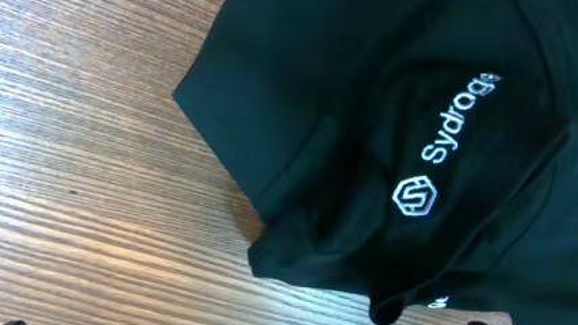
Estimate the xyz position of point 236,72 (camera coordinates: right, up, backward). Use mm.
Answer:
(-22, 36, -180)

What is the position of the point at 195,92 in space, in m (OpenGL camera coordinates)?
(-0.039, 0.028, -0.179)

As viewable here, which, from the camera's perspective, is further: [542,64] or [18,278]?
[18,278]

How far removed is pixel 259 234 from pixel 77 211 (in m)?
0.092

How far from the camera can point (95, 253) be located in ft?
0.698

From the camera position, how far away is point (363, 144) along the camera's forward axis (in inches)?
7.32

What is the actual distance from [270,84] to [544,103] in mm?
105

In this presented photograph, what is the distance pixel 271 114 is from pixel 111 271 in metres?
0.121

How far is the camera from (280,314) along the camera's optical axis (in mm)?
268

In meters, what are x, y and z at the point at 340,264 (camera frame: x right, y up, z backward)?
(0.025, -0.051, -0.218)

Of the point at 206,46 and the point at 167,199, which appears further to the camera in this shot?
the point at 167,199

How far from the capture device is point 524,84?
17.4cm

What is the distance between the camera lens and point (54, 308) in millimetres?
223

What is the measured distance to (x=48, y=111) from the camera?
17.4 centimetres

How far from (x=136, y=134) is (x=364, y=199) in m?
0.102

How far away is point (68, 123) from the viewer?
178mm

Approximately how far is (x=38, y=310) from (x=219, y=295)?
0.325 ft

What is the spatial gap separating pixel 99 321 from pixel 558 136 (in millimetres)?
239

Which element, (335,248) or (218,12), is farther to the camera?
(335,248)

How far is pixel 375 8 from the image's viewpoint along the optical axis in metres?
0.178

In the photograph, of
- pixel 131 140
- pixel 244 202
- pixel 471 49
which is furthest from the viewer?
pixel 244 202

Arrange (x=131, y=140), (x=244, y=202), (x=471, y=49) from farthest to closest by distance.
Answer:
(x=244, y=202), (x=131, y=140), (x=471, y=49)

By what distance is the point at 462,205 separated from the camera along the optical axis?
0.618 ft
